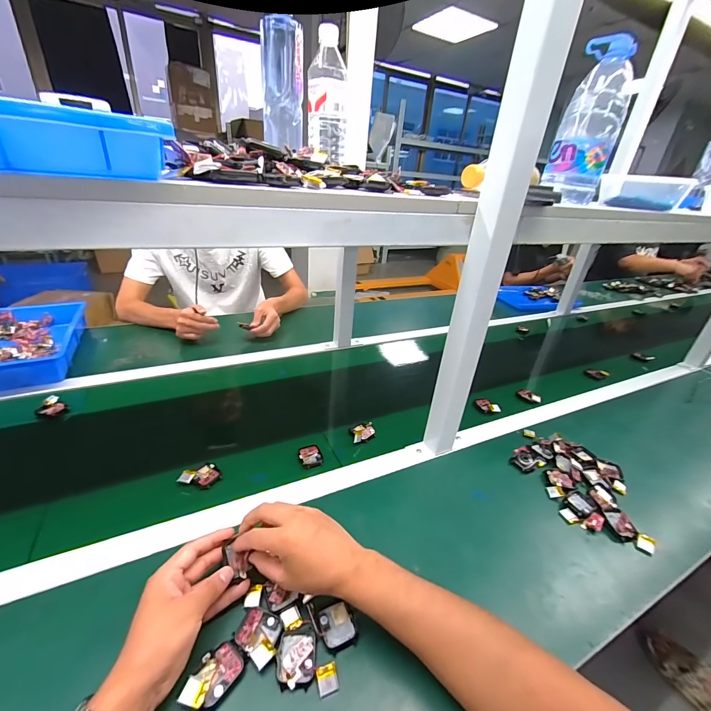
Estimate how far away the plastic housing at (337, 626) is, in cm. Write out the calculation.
Endpoints: (327, 606), (346, 646)
True size ≈ 5.0 cm
Size in the image = √((346 − 327)² + (646 − 606)²) = 44 px
Focal length ≈ 340 px
Distance = focal length × true size / size in the image = 340 × 5.0 / 44 = 38.6 cm
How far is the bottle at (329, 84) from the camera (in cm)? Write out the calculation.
Endpoints: (330, 22), (329, 160)
True size ≈ 24.3 cm
Size in the image = √((330 − 329)² + (160 − 22)²) = 138 px
Distance = focal length × true size / size in the image = 340 × 24.3 / 138 = 59.9 cm
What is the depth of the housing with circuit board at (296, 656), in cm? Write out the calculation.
Endpoints: (294, 630), (294, 690)
True size ≈ 6.0 cm
Size in the image = 690 − 630 = 60 px
Distance = focal length × true size / size in the image = 340 × 6.0 / 60 = 34.0 cm
